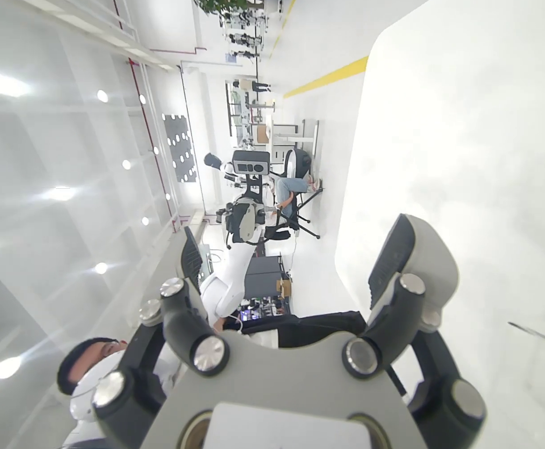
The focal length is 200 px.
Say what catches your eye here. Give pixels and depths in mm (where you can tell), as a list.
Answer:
- table (453, 126): 227 mm
- clear bag (538, 350)

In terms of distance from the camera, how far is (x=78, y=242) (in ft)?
13.127

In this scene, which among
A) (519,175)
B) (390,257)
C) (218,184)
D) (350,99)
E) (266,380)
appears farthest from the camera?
(218,184)

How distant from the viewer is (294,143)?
329.7 centimetres

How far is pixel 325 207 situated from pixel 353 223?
1974mm

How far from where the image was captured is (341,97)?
1.812 m

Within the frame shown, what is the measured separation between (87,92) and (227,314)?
19.204 feet

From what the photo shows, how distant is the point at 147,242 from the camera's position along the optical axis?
5.647 meters

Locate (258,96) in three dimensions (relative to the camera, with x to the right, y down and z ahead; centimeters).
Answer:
(-39.9, -385.3, 578.0)

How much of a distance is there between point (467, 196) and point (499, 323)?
0.142 metres

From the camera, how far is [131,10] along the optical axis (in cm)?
486.0

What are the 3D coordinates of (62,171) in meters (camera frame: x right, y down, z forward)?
(-3.688, -0.956, 3.776)

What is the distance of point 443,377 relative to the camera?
61 millimetres

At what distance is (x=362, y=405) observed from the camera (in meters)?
0.049

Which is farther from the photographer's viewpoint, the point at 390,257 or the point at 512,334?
the point at 512,334

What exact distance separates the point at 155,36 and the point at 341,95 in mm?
6340

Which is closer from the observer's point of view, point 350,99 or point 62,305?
point 350,99

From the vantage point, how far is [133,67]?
551.1 cm
